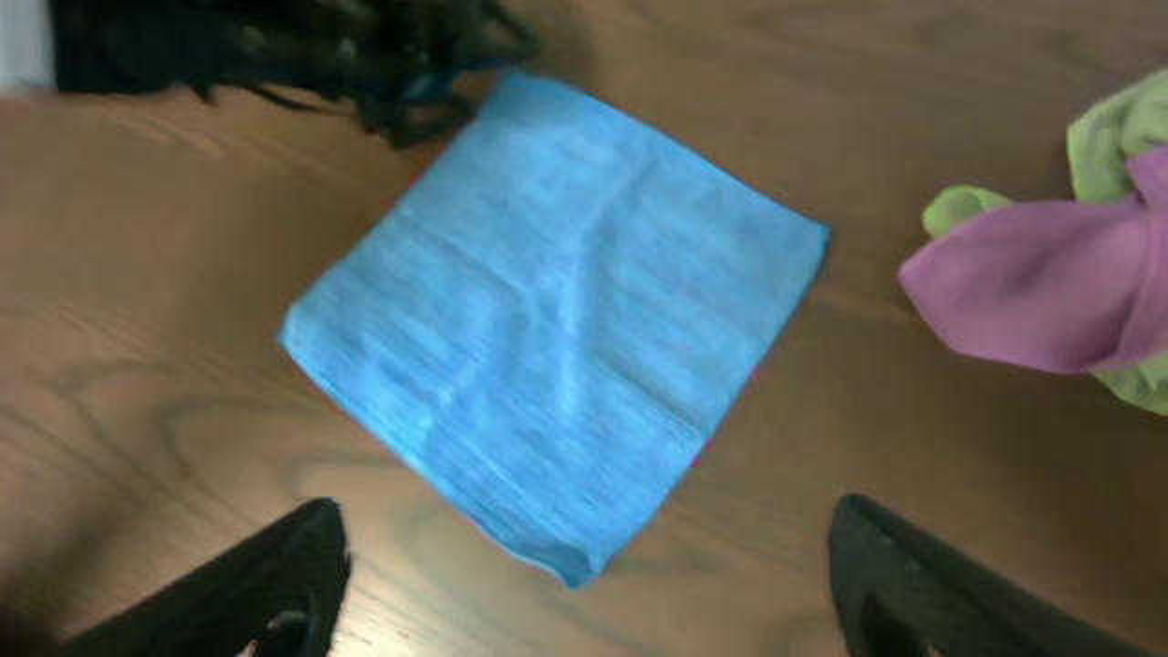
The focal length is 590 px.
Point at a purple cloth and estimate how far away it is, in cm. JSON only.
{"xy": [1035, 289], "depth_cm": 34.5}
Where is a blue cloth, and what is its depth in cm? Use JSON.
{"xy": [537, 331], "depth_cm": 41.6}
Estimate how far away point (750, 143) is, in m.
0.451
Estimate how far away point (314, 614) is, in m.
0.085
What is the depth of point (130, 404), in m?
0.435
